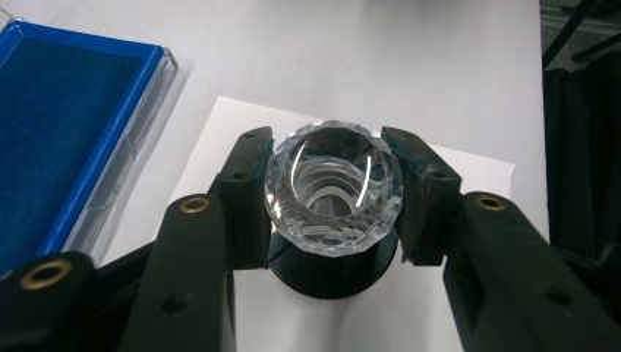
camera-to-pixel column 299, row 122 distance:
15.6cm
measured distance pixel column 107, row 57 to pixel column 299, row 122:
10.0cm
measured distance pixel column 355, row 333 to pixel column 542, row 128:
13.0cm
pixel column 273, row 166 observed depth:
9.1cm
